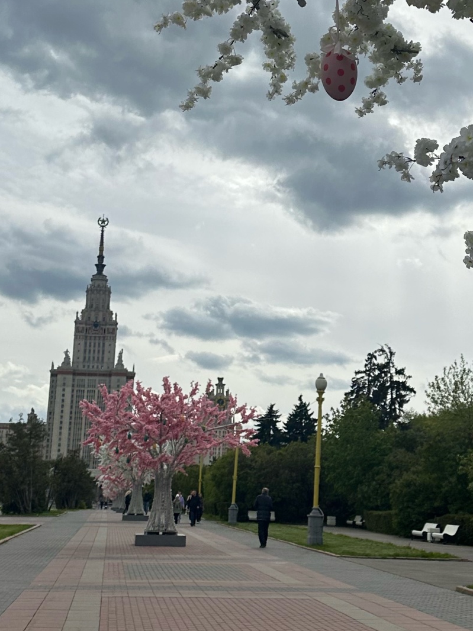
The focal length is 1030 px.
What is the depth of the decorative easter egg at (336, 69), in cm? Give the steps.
Edge pixels: (338, 44), (337, 101)
True size ≈ 25.4 cm
Size in pixels = √((338 - 337)² + (101 - 44)²) = 57 px
Distance = focal length × true size / size in pixels = 1030 × 25.4 / 57 = 459.0 cm
